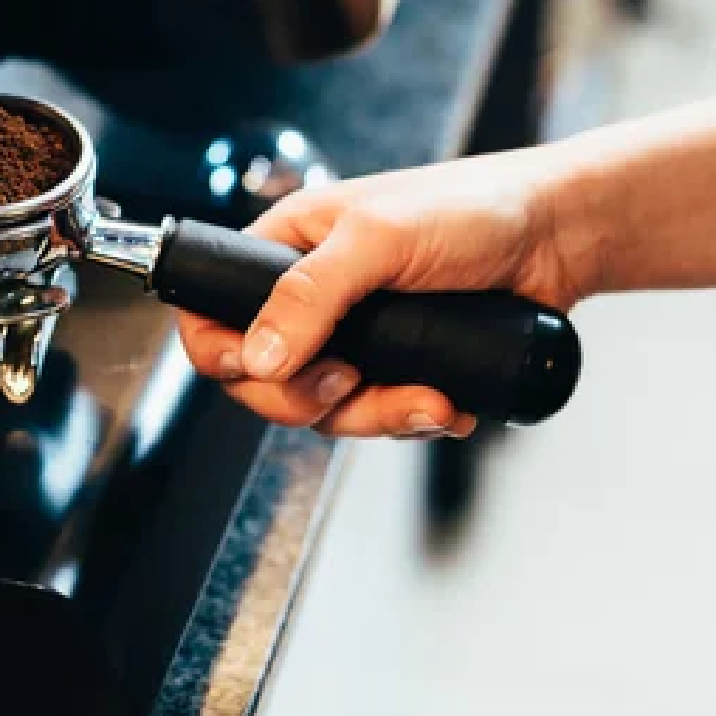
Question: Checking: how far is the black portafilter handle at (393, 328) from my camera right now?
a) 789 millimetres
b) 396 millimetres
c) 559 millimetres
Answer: a

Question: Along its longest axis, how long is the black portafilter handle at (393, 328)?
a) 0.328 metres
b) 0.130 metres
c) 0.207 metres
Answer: b

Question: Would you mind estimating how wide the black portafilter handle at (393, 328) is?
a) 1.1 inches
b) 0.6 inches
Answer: a

